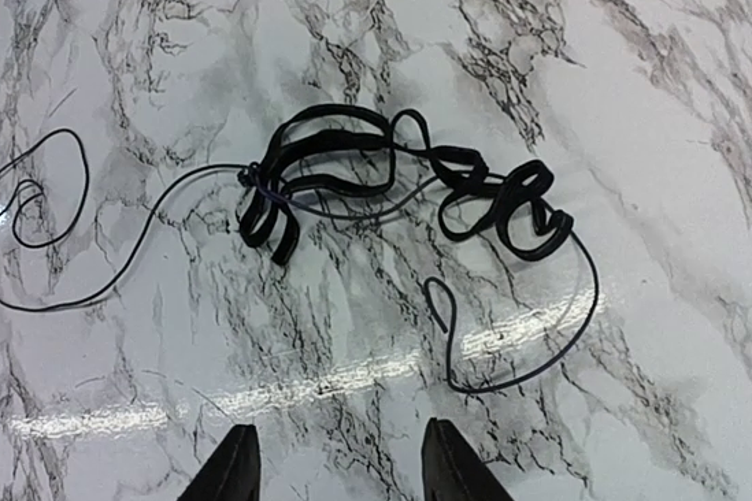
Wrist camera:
Prompt: To be horizontally centred in the wrist-camera photo, does the marble at pixel <591, 39> need to move right or left? Format: JSON
Response: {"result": "left"}

Prompt: Assess: does a 40 centimetres forward motion of the gripper leave the fingertips short of the marble at pixel <591, 39>? Format: JSON
Response: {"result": false}

